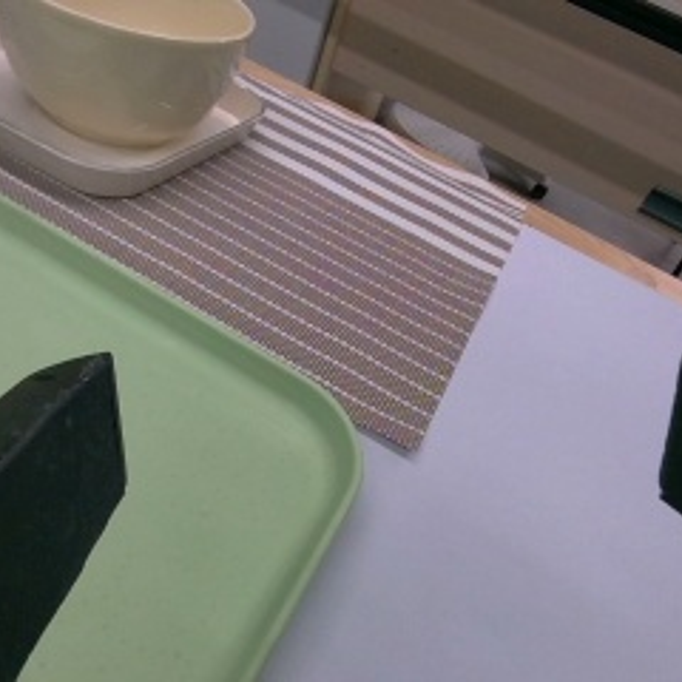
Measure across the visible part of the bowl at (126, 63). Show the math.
True span ≈ 9.8 cm
Opposite edges: (15, 72), (234, 72)
Span in the image = 234 − 15 = 219 px
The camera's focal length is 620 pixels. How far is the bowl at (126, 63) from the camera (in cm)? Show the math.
Depth = focal length × true span ÷ span in the image = 620 × 9.8 ÷ 219 = 27.7 cm
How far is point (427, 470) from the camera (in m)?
0.218
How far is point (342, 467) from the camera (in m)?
0.196
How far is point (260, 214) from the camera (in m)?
0.305
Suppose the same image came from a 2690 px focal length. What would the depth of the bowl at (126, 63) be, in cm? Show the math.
Depth = focal length × true span ÷ span in the image = 2690 × 9.8 ÷ 219 = 120.4 cm
